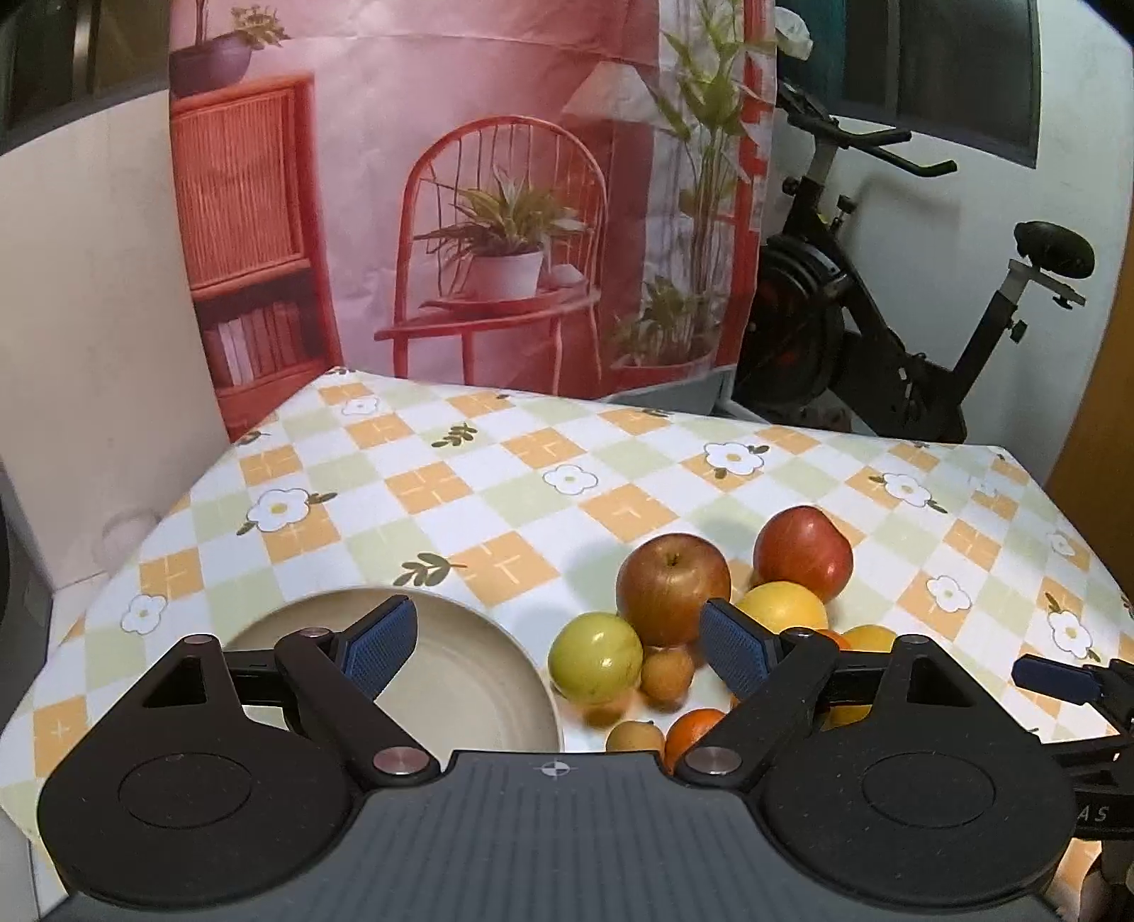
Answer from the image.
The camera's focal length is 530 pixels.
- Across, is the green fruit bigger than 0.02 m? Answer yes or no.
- Yes.
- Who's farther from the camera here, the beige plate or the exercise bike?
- The exercise bike.
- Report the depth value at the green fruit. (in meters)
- About 0.25 m.
